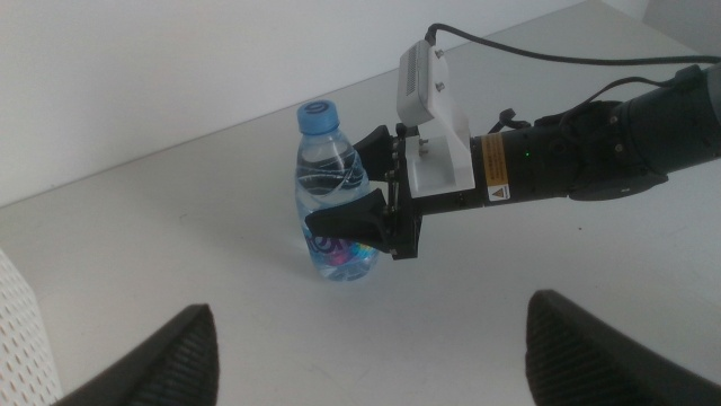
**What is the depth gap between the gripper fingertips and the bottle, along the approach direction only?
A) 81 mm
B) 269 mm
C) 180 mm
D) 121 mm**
B

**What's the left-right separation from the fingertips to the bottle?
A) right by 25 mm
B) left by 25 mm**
B

